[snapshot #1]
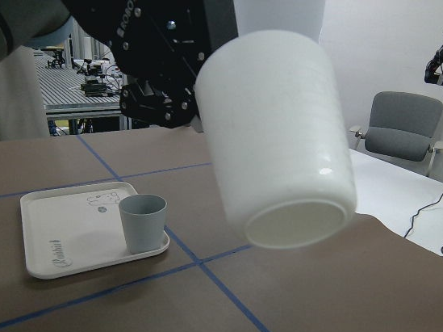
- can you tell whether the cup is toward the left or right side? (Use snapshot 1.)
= left
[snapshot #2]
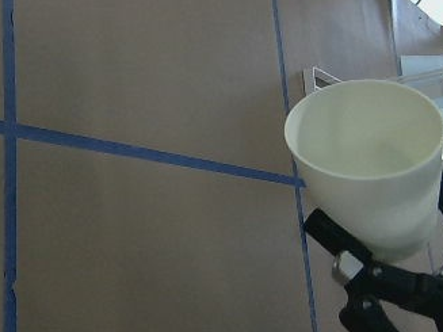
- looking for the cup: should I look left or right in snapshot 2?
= right
